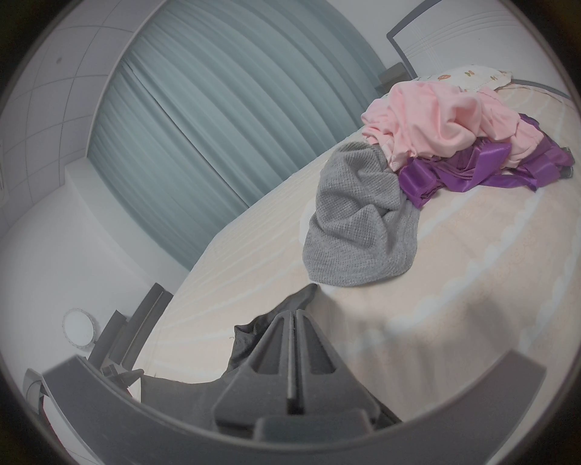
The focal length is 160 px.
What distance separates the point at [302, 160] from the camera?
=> 125.5 centimetres
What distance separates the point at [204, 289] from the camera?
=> 46.7 centimetres
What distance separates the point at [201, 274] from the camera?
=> 63.3 centimetres
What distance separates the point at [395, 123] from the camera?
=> 14.8 centimetres
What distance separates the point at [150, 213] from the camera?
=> 166.3 centimetres
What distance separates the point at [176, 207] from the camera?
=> 160.8 centimetres
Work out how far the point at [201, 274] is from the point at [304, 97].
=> 140.3 centimetres
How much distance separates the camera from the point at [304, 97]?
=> 99.8 centimetres
